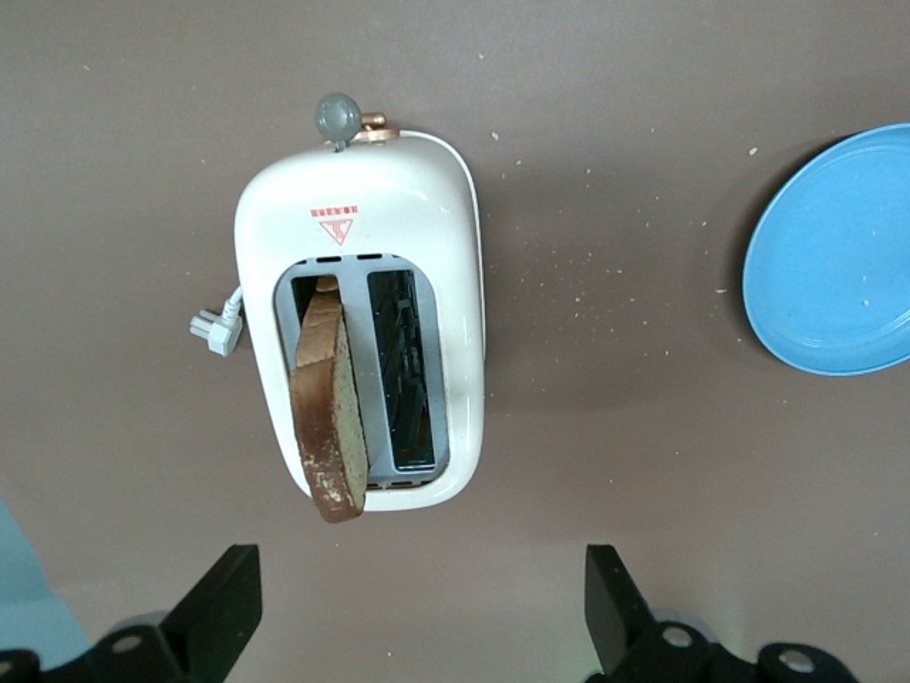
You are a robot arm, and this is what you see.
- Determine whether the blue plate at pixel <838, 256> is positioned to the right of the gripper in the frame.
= yes
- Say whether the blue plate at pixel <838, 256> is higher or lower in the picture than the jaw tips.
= higher
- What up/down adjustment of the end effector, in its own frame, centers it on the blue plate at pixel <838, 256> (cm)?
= 11.1 up
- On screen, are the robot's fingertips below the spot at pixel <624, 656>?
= no
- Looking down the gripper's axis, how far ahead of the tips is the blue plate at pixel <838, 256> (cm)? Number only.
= 28.9
